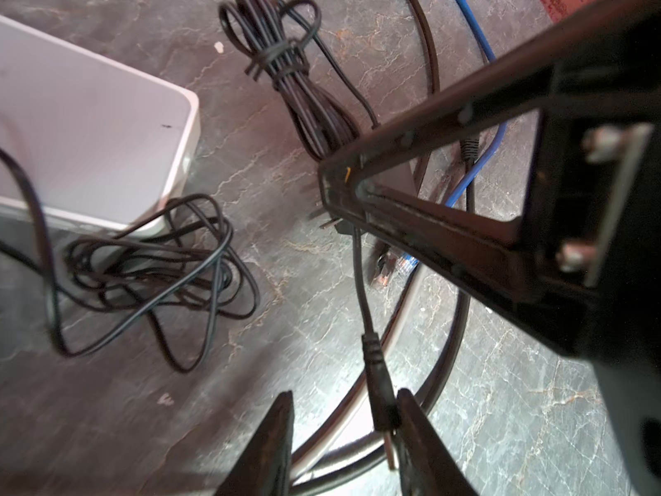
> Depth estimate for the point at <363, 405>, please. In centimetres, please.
approximately 15.4 centimetres
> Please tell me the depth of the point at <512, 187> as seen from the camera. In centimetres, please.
approximately 24.9 centimetres
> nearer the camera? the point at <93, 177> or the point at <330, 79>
the point at <93, 177>
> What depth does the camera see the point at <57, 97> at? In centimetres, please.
approximately 11.7 centimetres
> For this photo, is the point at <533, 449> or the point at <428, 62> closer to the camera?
the point at <533, 449>
